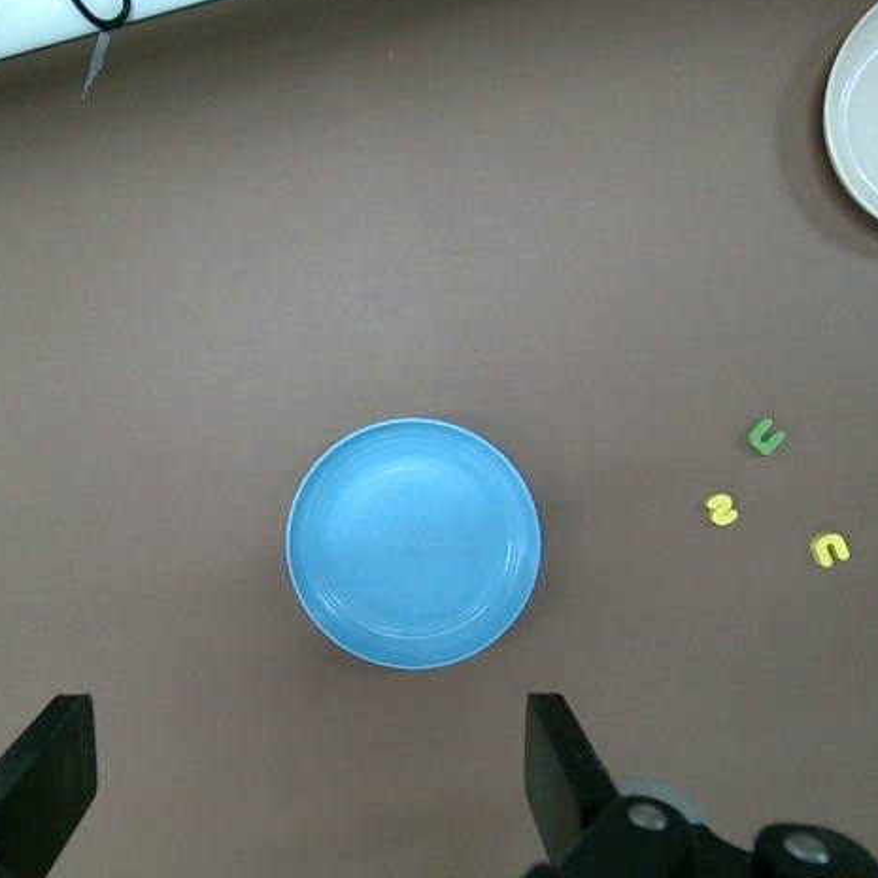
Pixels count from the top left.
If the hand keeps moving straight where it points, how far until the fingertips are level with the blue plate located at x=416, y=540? 16.5 in
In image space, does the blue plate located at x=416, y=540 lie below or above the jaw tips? above
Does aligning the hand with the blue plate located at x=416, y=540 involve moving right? yep
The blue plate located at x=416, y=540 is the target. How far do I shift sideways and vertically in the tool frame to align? 2.2 in to the right and 2.4 in down
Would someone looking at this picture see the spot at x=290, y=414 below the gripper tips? nope
